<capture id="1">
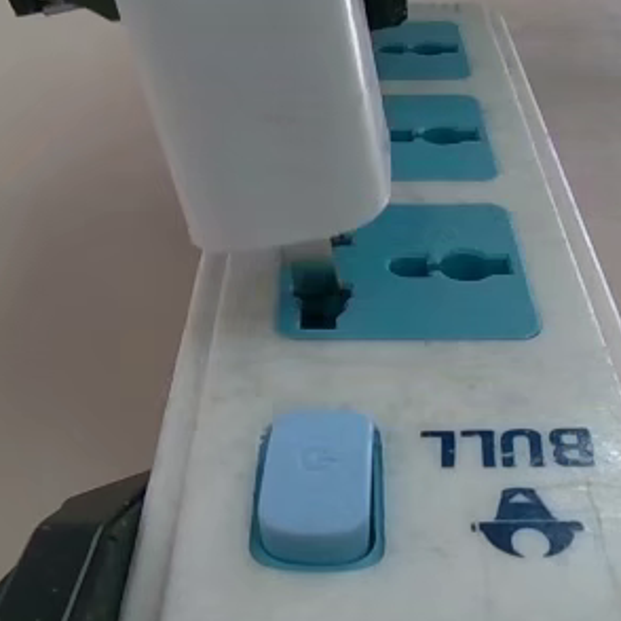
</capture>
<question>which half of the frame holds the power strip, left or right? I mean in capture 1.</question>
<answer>Right.</answer>
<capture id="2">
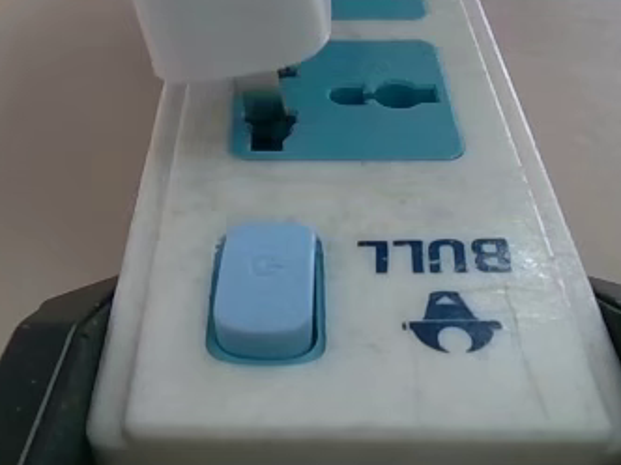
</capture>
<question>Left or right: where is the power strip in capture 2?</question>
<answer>Right.</answer>
